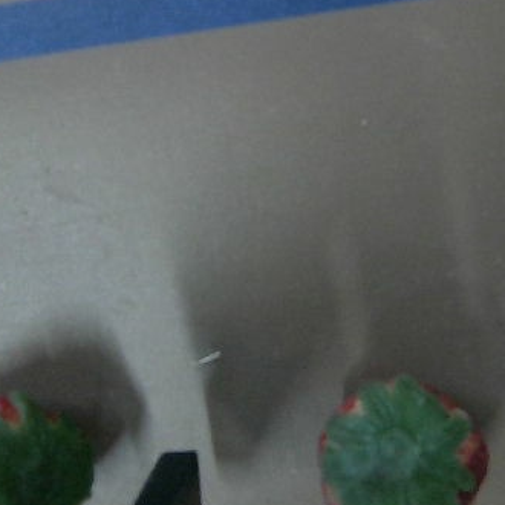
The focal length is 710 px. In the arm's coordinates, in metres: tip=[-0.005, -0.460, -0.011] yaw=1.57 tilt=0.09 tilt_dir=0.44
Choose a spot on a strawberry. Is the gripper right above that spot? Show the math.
Strawberry: at (3, 470)
Spot straight below the gripper: (402, 468)
Offset right in the image: about -0.074 m
Offset up in the image: about 0.020 m
Image right, in the arm's axes = (cos(yaw), sin(yaw)) = (cos(1.57), sin(1.57)) = (0.001, 1.000)
Image up, in the arm's axes = (-sin(yaw), cos(yaw)) = (-1.000, 0.001)
Move = offset right * image right + offset up * image up = -0.074 * (0.001, 1.000) + 0.020 * (-1.000, 0.001) = (-0.020, -0.074) m
Goal = tip + move = (-0.005, -0.460) + (-0.020, -0.074) = (-0.025, -0.534) m
Distance to move = sqrt((-0.020)^2 + (-0.074)^2) = 0.077 m
Lined up (within 0.02 m)? 0.077 >= 0.02, so no
